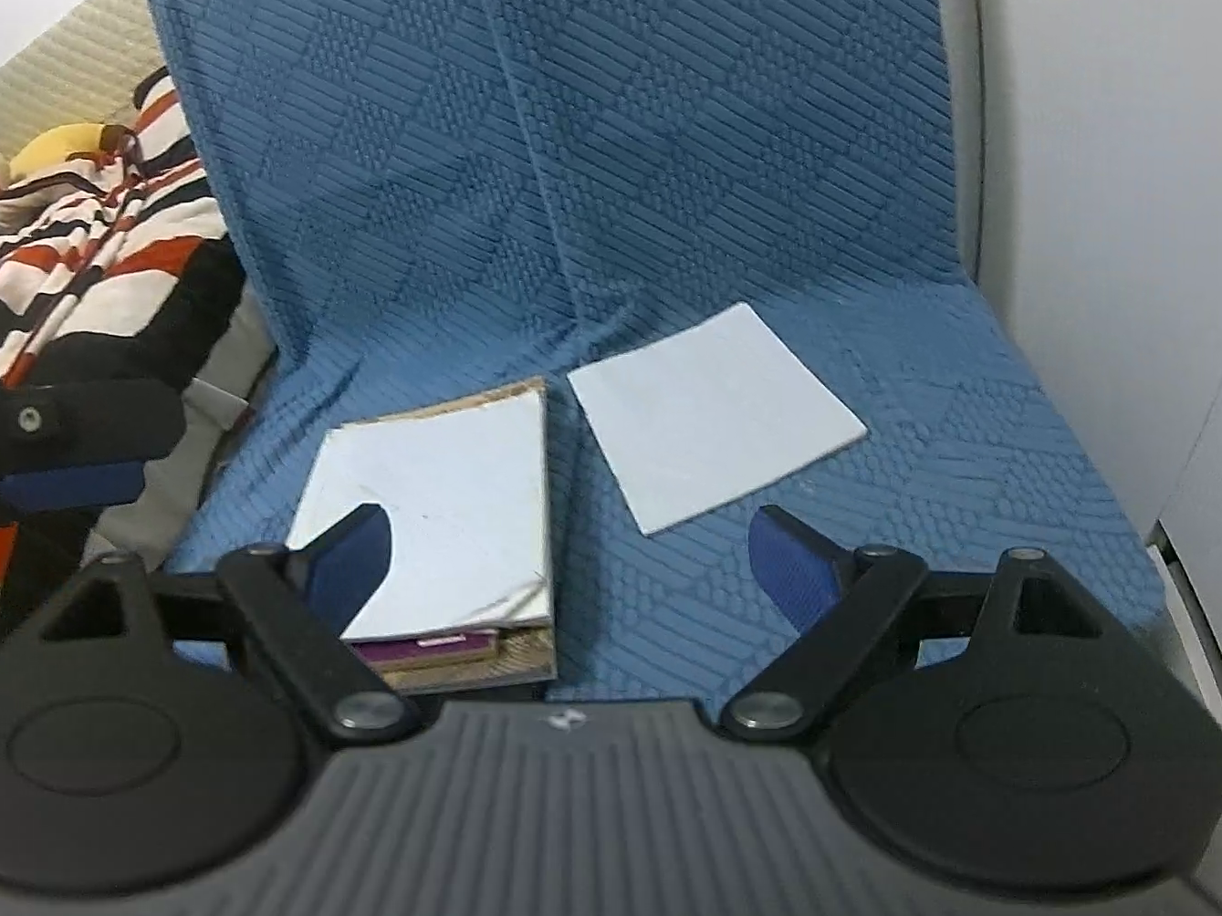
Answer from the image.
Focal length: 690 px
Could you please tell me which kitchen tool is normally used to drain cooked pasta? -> A colander
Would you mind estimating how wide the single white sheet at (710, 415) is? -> about 17.7 centimetres
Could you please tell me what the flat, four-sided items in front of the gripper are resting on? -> They are resting on a seat covered with textured fabric.
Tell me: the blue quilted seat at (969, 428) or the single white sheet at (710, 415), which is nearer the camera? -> the blue quilted seat
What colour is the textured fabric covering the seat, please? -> Blue
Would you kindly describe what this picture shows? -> A robot gripper faces a fabric-covered seat holding a flat white square and a small stack with a white top, with striped cloth off to the left.
